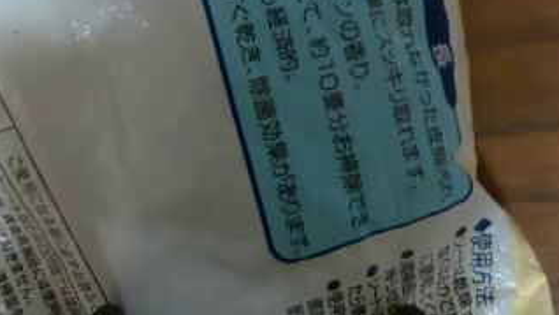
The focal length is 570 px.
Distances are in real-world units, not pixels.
Straight-line distance, the spot at x=436, y=275 to the spot at x=312, y=250: 0.9 inches.
The z-distance from the camera to the spot at x=436, y=275 is 3.9 inches.
The spot at x=410, y=291 lies at roughly 3.9 inches from the camera.
Relative to the camera, the spot at x=312, y=250 sits at a depth of 3.7 inches.
Relative to the camera, the spot at x=208, y=16 sits at a depth of 3.3 inches.
The depth of the spot at x=199, y=146 is 3.5 inches.
The photo places the spot at x=43, y=101 at a depth of 3.5 inches.
From the viewpoint of this photo, the spot at x=463, y=264 is 3.9 inches away.
